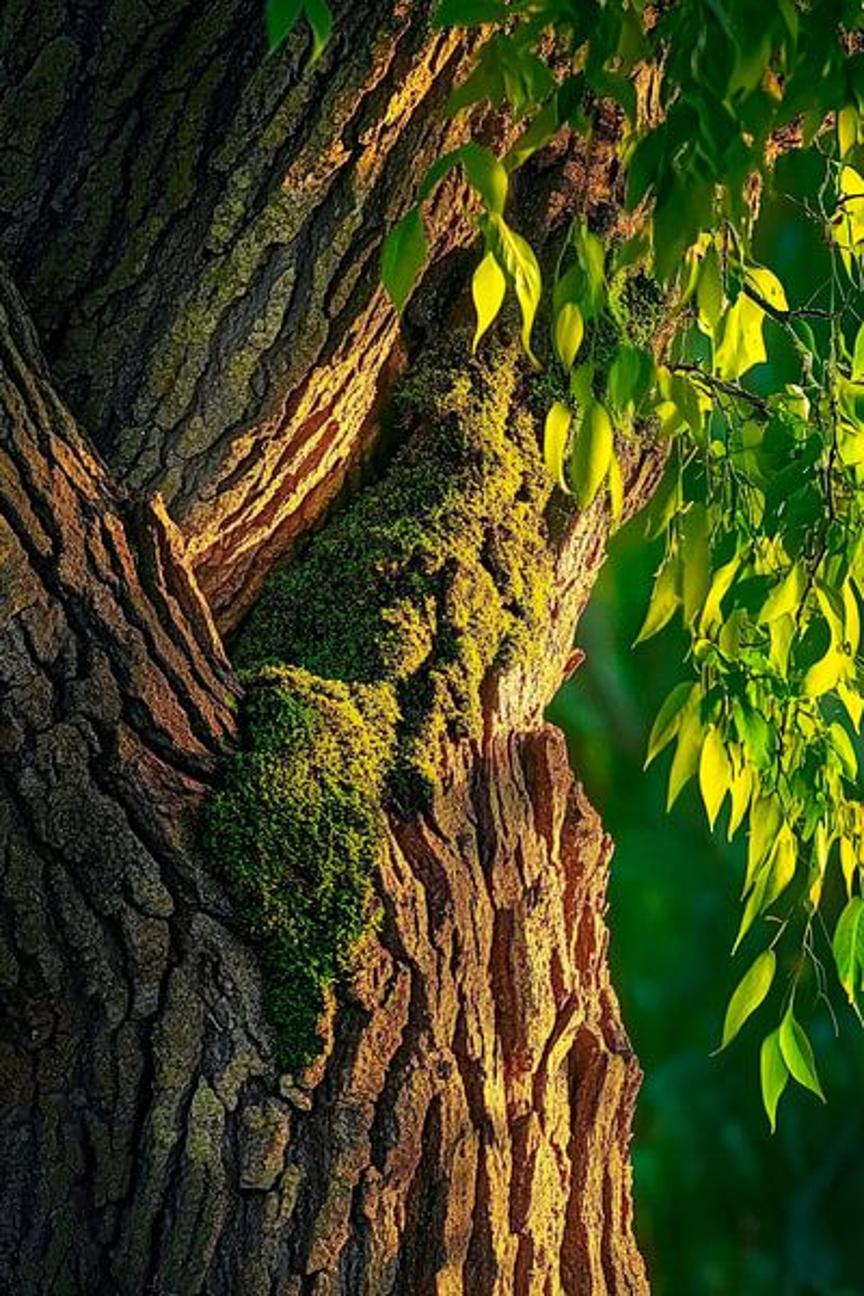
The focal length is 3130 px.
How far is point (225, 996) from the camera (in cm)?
176.3
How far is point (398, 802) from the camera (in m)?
1.852
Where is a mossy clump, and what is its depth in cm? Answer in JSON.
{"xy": [376, 668], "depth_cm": 189.1}
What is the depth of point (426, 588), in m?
1.915
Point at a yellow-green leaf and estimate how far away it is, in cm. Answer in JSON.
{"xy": [519, 275], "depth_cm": 166.3}
